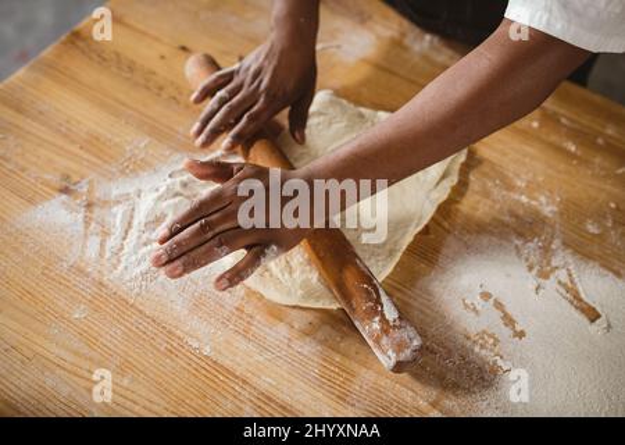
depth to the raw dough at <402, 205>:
1.015 m
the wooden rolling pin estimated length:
0.381 m
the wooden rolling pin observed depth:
0.922 m
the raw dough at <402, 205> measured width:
0.242 m
